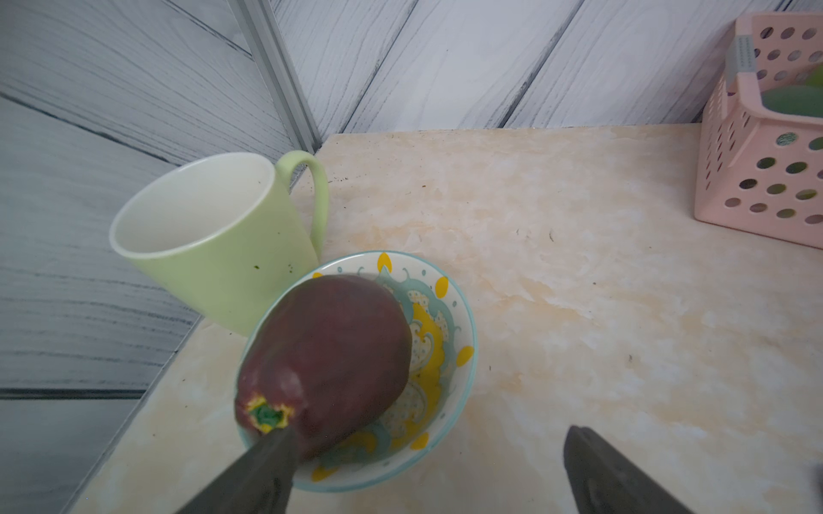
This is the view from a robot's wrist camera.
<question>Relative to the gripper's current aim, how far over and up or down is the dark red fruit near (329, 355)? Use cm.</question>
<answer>3.3 centimetres left, then 0.9 centimetres up.</answer>
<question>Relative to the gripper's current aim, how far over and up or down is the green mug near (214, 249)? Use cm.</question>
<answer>8.8 centimetres left, then 3.7 centimetres up.</answer>
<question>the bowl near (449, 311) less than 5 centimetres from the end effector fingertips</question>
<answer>No.</answer>
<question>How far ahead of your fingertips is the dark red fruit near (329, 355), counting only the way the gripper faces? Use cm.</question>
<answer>2.1 centimetres.</answer>
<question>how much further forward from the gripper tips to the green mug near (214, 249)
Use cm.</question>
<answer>5.2 centimetres.</answer>
